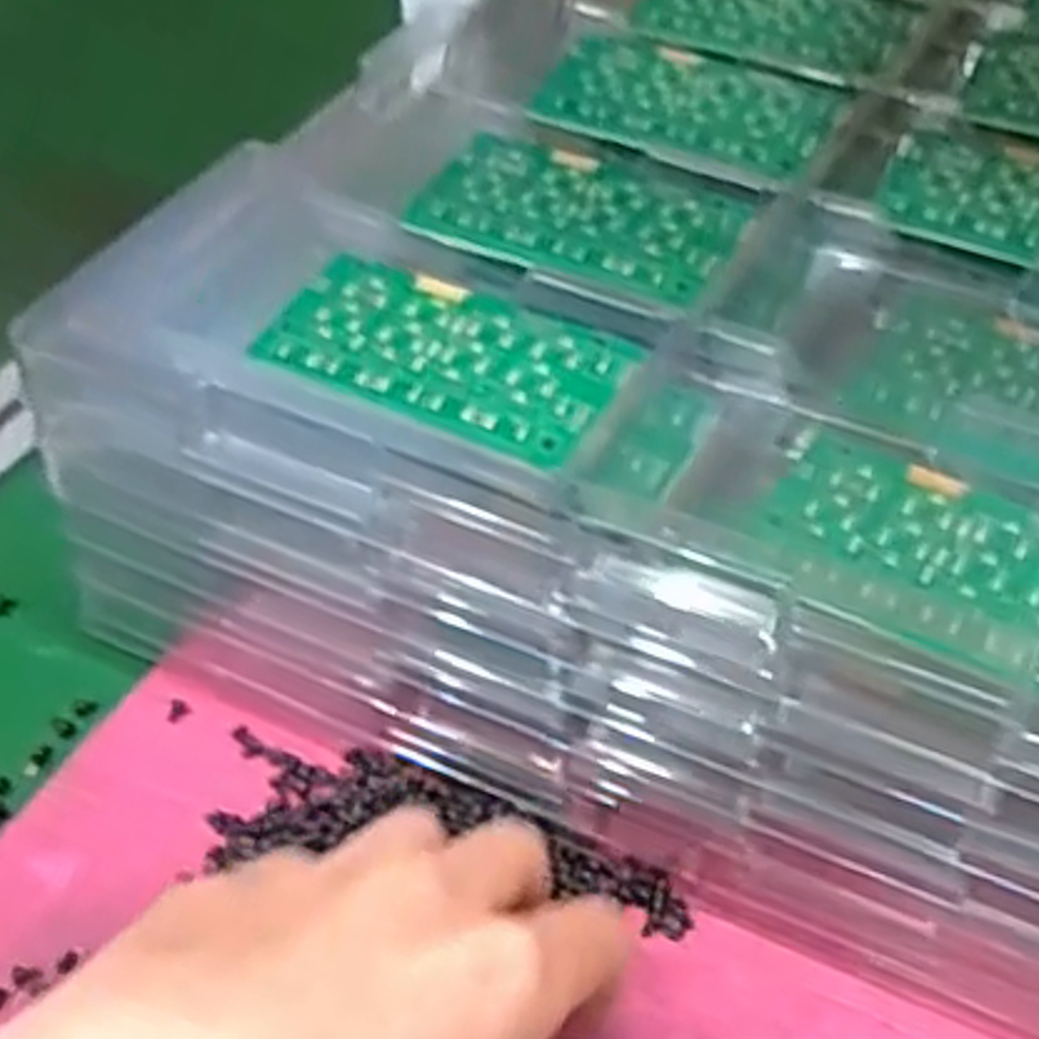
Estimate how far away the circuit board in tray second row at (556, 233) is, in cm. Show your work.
Endpoints: (435, 174), (727, 260)
Actual size ~ 8.6 cm
Size in pixels = sqrt((727 - 435)**2 + (260 - 174)**2) = 304 px
Focal length ~ 1460 px
Distance = focal length * actual size / size in pixels = 1460 * 8.6 / 304 = 41.3 cm
